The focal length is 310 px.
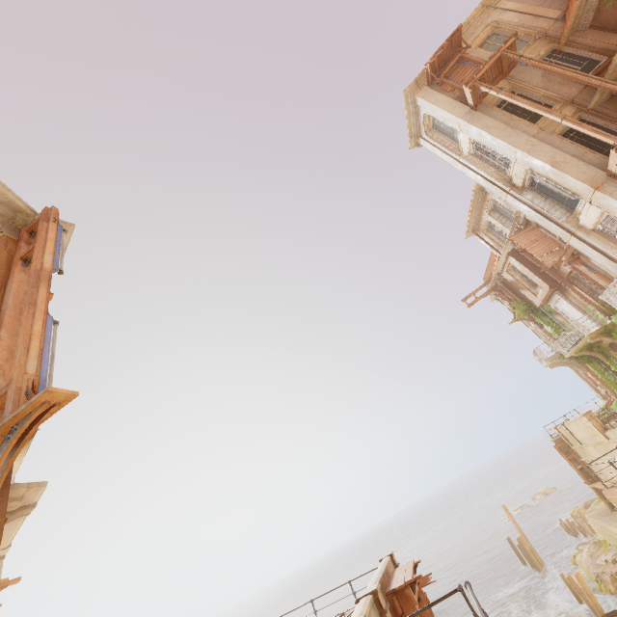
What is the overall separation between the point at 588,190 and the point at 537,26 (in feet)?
31.6

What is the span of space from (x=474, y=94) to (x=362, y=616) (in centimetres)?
2013

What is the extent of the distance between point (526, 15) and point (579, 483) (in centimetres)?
7194

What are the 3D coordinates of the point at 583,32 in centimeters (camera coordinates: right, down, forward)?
(1232, -1237, 1381)

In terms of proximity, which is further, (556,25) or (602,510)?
(602,510)

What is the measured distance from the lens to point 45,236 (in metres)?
5.20

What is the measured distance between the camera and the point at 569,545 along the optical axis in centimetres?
3238

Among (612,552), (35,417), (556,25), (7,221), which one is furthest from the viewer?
(612,552)

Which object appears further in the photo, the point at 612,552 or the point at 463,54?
the point at 612,552

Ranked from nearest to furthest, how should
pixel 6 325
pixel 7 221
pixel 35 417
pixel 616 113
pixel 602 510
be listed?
pixel 35 417 < pixel 6 325 < pixel 7 221 < pixel 616 113 < pixel 602 510

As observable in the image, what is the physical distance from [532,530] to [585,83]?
183 ft

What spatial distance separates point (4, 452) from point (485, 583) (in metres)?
48.8

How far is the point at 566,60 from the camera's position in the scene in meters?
14.4

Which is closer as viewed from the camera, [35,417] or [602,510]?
[35,417]

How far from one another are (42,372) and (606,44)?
2206cm

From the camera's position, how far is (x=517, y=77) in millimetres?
15203

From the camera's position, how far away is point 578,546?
24438 millimetres

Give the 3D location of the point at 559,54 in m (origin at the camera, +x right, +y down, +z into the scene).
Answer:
(11.92, -12.06, 14.65)

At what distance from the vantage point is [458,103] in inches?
660

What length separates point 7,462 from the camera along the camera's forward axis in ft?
10.4

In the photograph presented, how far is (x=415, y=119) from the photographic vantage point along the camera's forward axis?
2017 cm

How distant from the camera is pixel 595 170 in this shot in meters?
12.2

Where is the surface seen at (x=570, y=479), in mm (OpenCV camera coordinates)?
(53584, 35032, 63156)
